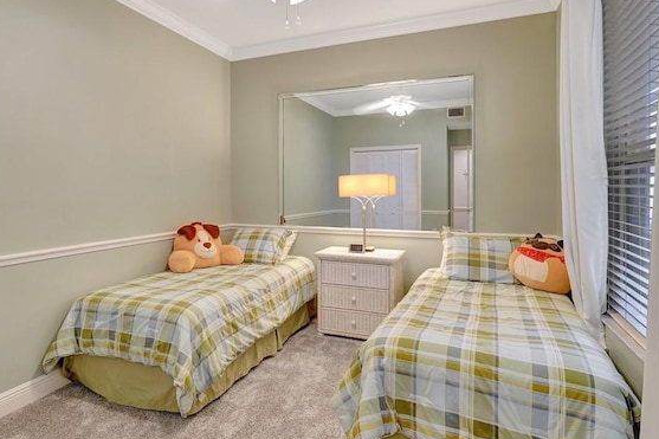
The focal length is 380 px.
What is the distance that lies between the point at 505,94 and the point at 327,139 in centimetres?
154

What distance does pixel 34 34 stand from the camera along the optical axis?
2114 mm

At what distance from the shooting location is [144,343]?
6.70 ft

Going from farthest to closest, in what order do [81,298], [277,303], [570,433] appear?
1. [277,303]
2. [81,298]
3. [570,433]

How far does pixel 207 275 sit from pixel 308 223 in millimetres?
1196

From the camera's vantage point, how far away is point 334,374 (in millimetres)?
2523

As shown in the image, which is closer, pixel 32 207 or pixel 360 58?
pixel 32 207

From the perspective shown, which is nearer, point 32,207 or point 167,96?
point 32,207

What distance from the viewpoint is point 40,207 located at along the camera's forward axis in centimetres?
218

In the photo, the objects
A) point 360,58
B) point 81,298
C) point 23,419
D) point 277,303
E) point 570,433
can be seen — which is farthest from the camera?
point 360,58

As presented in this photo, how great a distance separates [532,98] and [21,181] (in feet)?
11.4

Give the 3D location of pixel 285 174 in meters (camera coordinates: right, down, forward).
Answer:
(-0.44, -0.45, 3.76)

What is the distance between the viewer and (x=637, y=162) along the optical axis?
1.69 metres

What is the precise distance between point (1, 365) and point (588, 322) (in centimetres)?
299

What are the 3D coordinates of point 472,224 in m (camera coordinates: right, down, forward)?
(1.16, 0.04, 3.16)

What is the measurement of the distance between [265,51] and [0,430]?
3.41 meters

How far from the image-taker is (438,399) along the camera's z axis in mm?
1470

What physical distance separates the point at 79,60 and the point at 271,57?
5.83 feet

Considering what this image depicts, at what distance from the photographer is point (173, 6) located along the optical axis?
2862 millimetres

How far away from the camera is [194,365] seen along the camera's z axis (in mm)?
1991

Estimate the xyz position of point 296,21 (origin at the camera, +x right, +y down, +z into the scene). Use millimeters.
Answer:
(-279, -1644, 3135)

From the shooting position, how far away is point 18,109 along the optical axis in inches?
80.7

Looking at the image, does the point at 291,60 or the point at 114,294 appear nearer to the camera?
the point at 114,294
